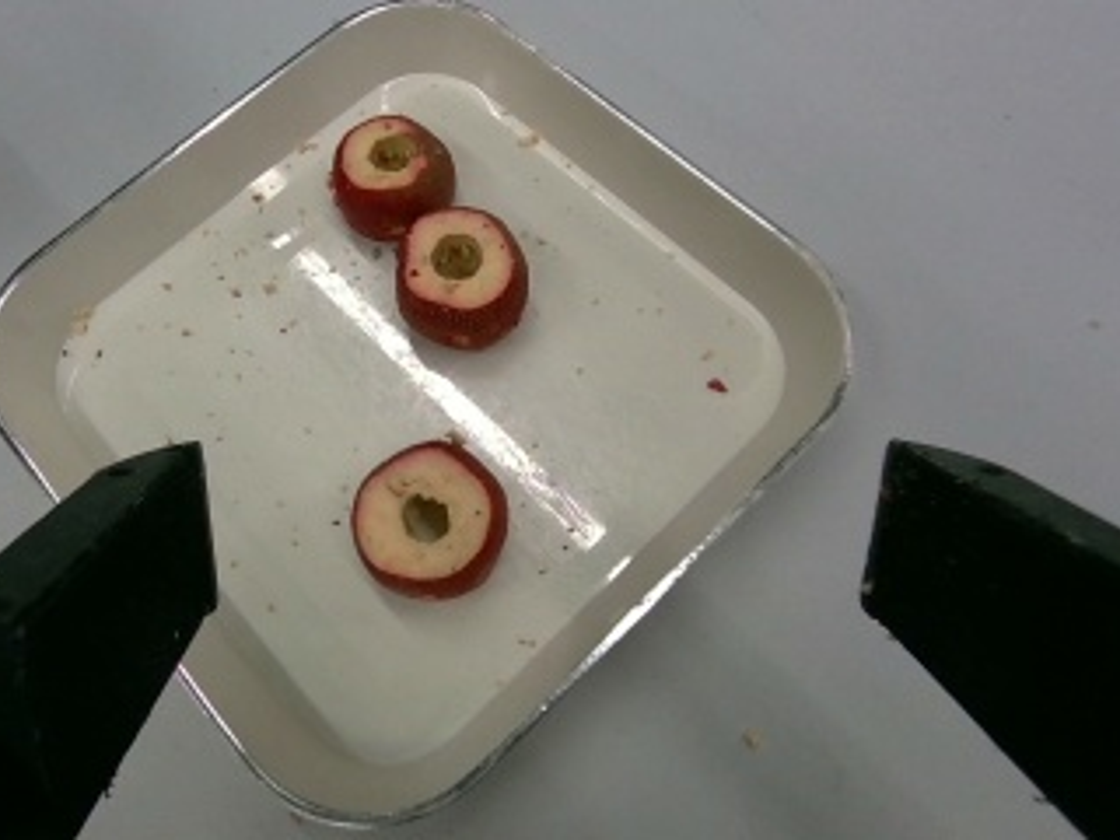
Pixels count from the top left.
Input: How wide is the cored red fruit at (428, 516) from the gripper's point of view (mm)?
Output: 29 mm
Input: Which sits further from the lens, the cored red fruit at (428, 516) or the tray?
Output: the tray
